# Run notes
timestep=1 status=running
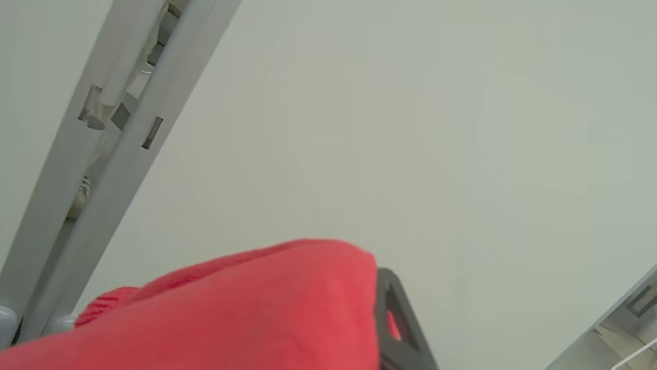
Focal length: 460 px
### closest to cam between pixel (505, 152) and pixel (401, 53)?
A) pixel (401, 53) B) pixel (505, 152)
A) pixel (401, 53)

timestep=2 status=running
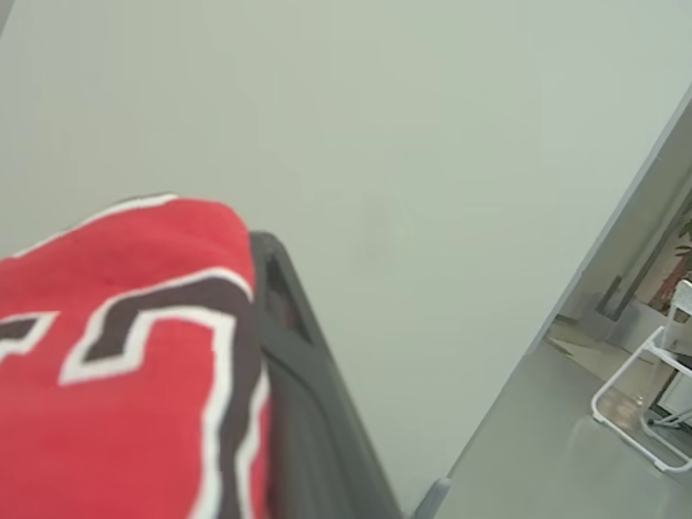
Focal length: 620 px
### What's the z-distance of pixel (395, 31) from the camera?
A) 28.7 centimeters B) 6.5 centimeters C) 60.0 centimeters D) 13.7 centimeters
C) 60.0 centimeters

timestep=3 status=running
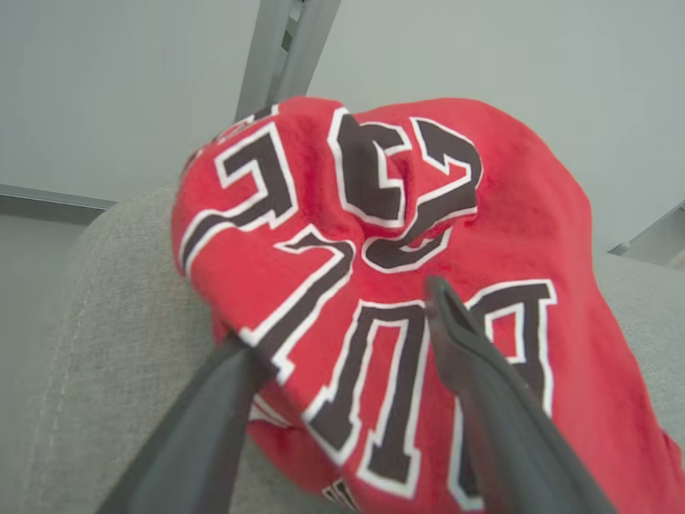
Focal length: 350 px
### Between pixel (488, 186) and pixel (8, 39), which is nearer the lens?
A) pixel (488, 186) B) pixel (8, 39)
A) pixel (488, 186)

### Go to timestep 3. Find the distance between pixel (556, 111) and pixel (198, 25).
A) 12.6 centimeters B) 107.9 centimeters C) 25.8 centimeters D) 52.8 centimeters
D) 52.8 centimeters

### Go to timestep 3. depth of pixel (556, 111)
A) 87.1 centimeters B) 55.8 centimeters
B) 55.8 centimeters

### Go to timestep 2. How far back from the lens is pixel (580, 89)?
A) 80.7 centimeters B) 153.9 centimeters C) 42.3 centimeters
A) 80.7 centimeters

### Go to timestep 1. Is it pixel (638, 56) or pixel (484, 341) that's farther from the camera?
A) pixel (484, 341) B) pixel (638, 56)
A) pixel (484, 341)

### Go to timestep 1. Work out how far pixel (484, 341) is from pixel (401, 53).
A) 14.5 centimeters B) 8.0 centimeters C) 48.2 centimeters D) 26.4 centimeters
C) 48.2 centimeters

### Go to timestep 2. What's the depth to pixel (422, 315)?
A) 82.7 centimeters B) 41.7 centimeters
A) 82.7 centimeters

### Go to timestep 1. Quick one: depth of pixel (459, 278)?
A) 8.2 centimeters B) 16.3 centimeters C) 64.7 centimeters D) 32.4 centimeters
C) 64.7 centimeters

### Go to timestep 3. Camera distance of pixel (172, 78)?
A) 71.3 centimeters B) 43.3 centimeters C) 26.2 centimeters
B) 43.3 centimeters

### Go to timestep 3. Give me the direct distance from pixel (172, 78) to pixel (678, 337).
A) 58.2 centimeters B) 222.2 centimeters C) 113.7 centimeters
A) 58.2 centimeters

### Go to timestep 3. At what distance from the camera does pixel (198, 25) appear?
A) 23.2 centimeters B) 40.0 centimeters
B) 40.0 centimeters

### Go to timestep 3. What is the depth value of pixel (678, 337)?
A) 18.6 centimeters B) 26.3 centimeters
B) 26.3 centimeters

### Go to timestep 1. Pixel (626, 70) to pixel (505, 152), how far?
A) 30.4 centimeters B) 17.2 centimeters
B) 17.2 centimeters

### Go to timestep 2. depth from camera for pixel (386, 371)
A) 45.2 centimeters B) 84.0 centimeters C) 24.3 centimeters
B) 84.0 centimeters

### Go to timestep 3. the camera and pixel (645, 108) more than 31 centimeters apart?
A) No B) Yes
B) Yes

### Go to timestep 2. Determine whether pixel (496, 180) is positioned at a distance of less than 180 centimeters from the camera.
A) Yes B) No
A) Yes

